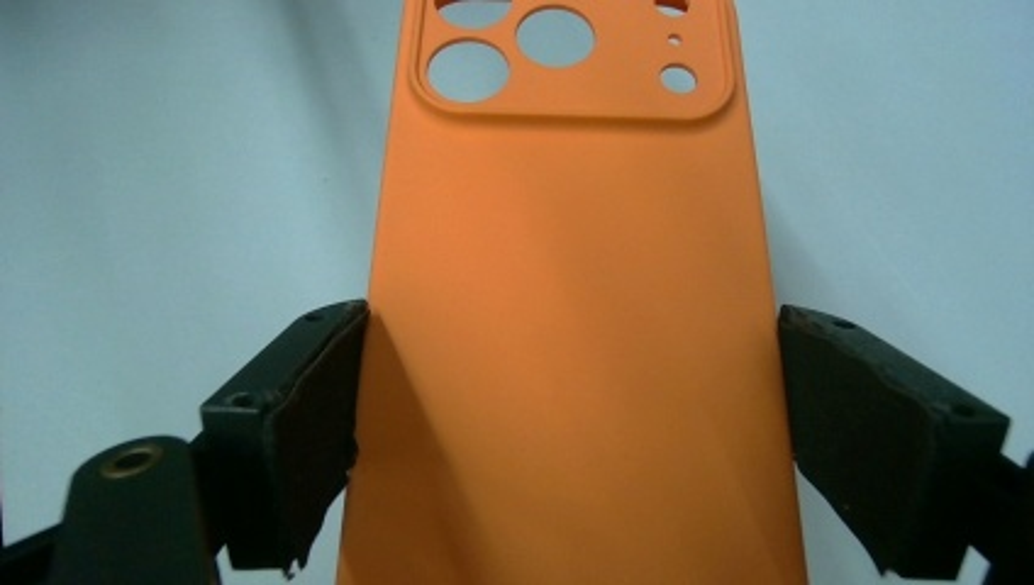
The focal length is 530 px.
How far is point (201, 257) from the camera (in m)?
0.200
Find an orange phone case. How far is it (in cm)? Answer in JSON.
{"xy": [576, 459], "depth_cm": 8.0}
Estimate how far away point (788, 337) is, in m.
0.084
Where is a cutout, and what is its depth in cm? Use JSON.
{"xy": [554, 32], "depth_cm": 22.9}
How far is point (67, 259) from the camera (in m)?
0.203
